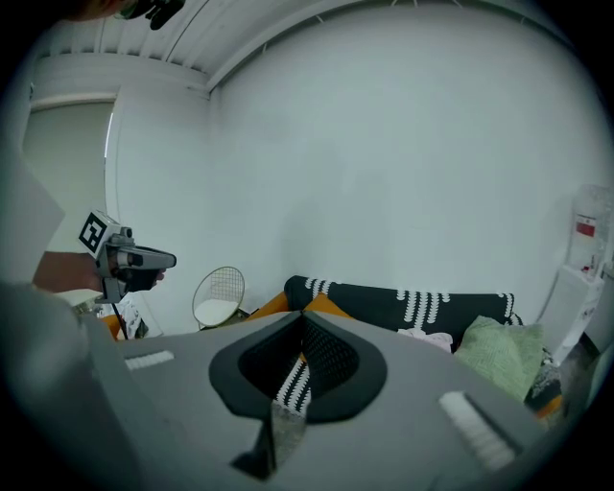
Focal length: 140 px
**What depth would a depth sensor at the camera report for the spot at pixel <177, 209> in cm? Round it. Don't use digits.**
One hundred ten centimetres.

**Looking at this photo, is the spot at pixel <290, 114> farther from the camera than the spot at pixel <177, 182>? (Y/N)**
N.

**I want the one farther from the camera, the spot at pixel <396, 309> or the spot at pixel <429, 186>.**
The spot at pixel <396, 309>.

